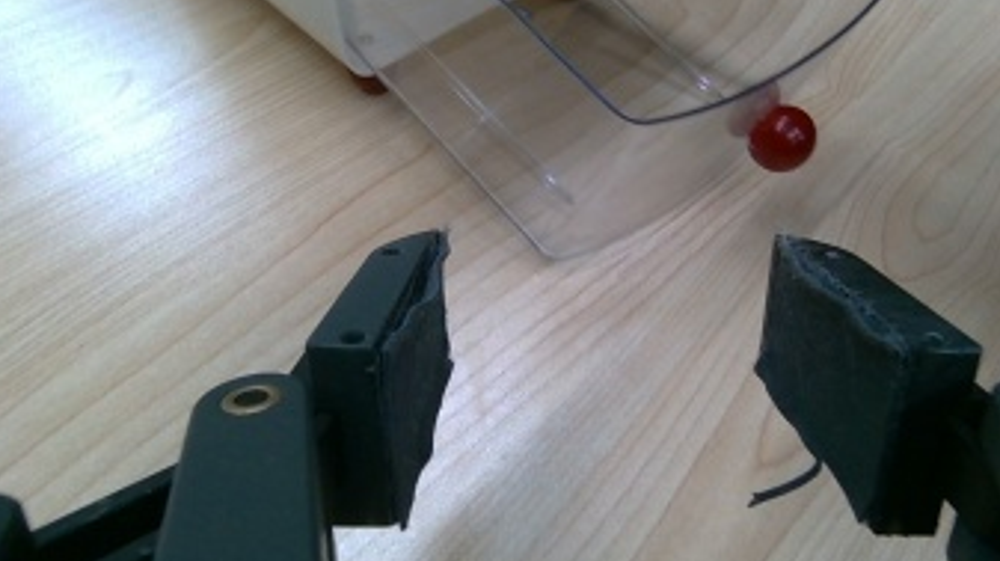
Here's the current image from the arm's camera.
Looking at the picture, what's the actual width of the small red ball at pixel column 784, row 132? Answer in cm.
1.6 cm
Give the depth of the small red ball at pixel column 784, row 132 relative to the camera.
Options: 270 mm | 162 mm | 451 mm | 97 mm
162 mm
